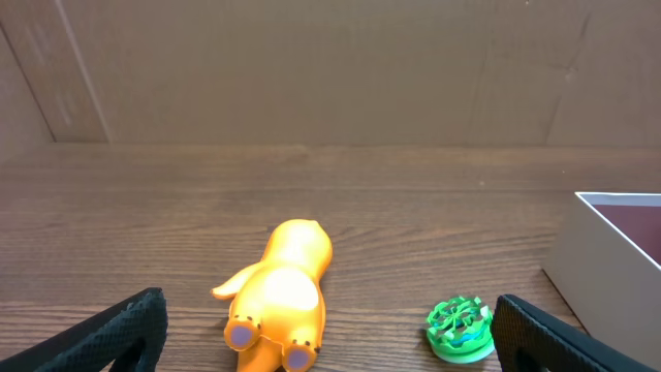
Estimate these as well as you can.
Measure the gap from the fingertips to the orange toy animal located at column 274, row 330. No need to be exact.
13 centimetres
